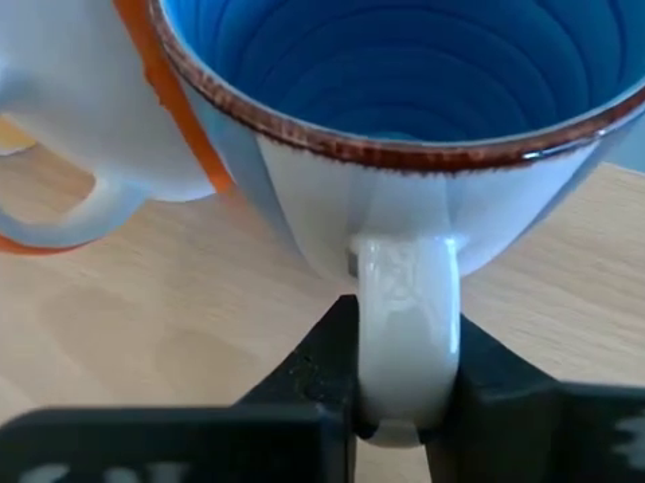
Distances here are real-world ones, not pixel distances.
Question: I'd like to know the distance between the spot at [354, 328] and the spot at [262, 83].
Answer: about 7.3cm

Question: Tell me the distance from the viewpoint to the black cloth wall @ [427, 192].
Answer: no black cloth wall in view

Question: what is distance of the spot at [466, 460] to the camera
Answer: about 6.4cm

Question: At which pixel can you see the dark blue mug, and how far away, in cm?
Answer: [444, 81], 13.0cm

